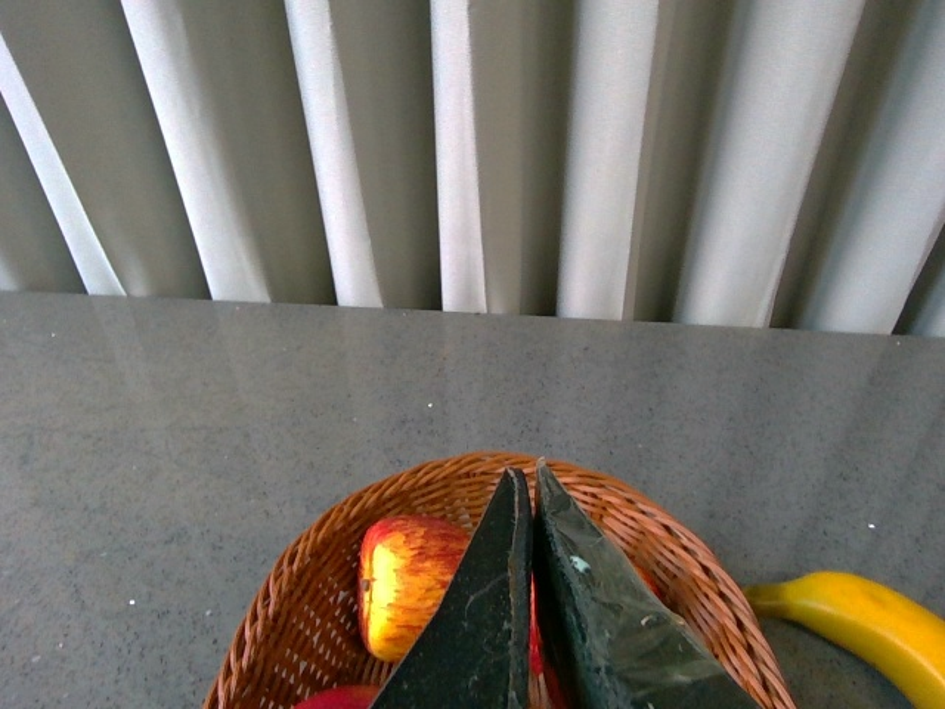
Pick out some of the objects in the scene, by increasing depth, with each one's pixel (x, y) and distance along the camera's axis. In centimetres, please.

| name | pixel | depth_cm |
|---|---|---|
| red fruit | [408, 564] | 26.8 |
| brown wicker basket | [297, 638] | 28.2 |
| yellow banana | [901, 638] | 29.5 |

